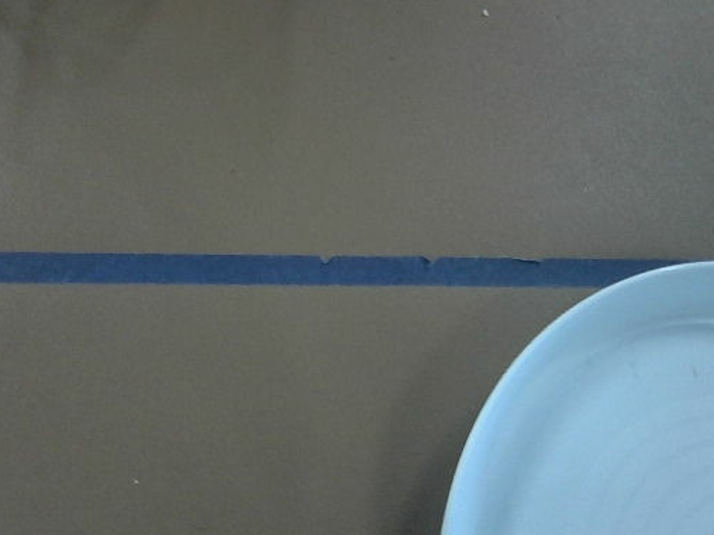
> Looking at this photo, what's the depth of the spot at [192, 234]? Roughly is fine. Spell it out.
eight inches
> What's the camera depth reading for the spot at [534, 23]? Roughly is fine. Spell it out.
ten inches
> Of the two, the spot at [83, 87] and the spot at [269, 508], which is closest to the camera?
the spot at [269, 508]
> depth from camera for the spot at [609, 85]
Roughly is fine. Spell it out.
nine inches
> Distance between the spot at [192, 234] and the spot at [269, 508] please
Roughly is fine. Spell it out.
three inches
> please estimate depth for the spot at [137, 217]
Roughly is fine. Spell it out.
eight inches
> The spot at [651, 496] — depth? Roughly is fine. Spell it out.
eight inches
